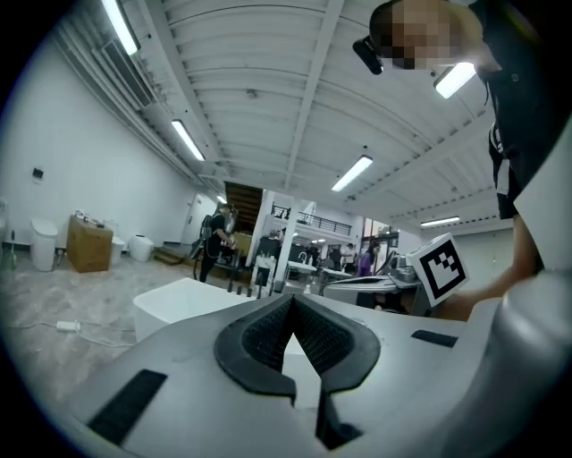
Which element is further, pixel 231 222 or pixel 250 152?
pixel 231 222

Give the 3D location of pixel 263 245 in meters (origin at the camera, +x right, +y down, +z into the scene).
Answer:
(-0.676, 0.485, 3.581)

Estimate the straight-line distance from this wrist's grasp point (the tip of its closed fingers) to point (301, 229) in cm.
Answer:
537.8

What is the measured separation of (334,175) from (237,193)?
303.8 cm

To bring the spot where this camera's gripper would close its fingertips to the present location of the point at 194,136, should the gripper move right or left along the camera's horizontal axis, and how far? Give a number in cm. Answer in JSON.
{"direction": "left", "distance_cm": 196.4}

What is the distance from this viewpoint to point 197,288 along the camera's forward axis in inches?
41.09

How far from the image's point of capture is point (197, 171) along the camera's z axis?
137.06 inches

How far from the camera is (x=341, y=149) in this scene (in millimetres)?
2008

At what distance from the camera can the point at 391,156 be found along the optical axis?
1.747 m

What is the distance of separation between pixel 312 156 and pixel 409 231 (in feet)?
15.024

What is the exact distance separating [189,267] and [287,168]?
3483 millimetres

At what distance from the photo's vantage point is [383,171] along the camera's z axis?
2162 millimetres

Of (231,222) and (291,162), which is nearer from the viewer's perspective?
(291,162)

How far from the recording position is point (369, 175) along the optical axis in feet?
7.984

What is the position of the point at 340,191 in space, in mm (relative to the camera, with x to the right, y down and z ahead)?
(1381, -956, 3431)

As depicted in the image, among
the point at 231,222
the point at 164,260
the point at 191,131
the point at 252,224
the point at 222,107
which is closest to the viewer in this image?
the point at 222,107

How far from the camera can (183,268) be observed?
2.709 meters

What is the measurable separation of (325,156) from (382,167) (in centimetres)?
107.3

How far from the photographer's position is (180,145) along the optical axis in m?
2.414

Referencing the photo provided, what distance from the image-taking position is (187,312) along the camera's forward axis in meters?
0.663

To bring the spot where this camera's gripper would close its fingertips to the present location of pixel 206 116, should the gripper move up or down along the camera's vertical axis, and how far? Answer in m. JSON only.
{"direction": "up", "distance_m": 1.925}

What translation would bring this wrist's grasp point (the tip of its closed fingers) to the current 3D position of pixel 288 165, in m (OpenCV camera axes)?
(-0.012, -1.443, 2.738)

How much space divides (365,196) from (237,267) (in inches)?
137.75

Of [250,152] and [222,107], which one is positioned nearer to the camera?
[222,107]

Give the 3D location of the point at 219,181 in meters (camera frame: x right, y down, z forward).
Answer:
(-2.168, -1.462, 3.871)

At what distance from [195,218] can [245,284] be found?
3513 millimetres

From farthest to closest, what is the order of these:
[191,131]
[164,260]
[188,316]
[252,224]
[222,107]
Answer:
1. [252,224]
2. [164,260]
3. [191,131]
4. [222,107]
5. [188,316]
